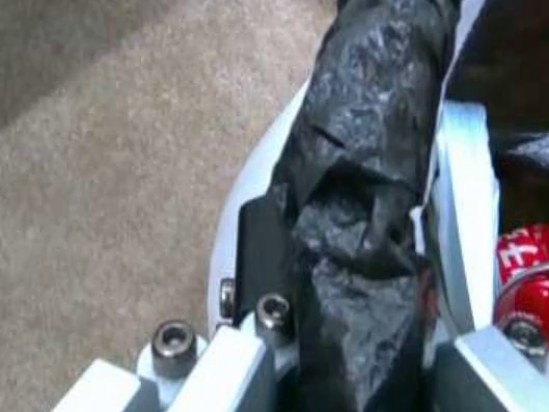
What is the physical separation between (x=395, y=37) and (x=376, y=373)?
0.181 ft

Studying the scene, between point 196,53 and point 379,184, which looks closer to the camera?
point 379,184

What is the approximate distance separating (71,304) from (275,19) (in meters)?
0.343

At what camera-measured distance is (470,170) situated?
0.169 metres

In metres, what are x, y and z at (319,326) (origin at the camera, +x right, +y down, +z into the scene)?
(0.008, 0.016, 0.090)

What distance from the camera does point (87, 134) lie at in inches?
19.61

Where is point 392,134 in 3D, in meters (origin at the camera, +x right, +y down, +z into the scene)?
(0.024, -0.011, 0.104)

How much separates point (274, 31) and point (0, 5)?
29.9 cm

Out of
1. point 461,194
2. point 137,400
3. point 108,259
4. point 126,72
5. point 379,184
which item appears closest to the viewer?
point 137,400

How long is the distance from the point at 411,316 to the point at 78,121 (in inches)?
18.47

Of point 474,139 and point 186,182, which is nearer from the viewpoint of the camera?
point 474,139

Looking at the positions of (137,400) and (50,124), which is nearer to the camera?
(137,400)

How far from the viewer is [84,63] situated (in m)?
0.522

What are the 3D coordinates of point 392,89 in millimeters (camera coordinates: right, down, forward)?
(25, -18, 107)

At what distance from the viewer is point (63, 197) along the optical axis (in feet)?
1.544

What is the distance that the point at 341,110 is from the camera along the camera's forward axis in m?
0.105

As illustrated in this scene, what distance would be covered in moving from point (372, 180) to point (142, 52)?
48.9 centimetres

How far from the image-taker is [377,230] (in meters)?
0.097

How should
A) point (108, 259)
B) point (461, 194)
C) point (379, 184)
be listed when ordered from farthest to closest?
point (108, 259), point (461, 194), point (379, 184)

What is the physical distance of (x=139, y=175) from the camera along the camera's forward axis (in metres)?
0.502

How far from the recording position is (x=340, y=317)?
8.9 centimetres

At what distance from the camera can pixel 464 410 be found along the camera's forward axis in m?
0.085

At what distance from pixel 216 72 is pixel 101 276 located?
21.4 centimetres
